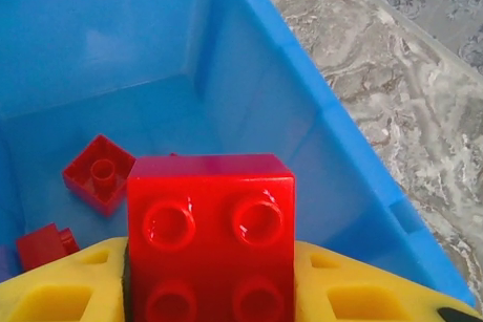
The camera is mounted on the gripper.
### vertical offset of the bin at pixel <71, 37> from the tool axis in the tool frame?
10 mm up

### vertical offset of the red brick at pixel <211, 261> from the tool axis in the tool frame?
14 mm up

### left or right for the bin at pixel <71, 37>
left

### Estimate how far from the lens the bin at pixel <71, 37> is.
228 mm

